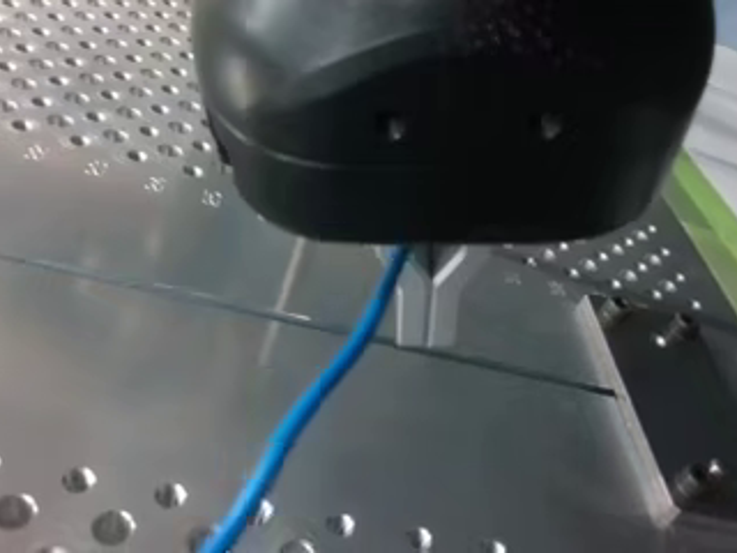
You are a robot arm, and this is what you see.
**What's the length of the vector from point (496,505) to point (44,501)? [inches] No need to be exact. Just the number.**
4

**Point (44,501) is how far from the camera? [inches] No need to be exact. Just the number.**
6

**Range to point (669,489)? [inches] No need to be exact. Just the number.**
8

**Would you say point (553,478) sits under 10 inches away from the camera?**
Yes

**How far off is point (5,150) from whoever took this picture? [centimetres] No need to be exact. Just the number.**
24

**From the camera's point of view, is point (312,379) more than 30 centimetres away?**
No

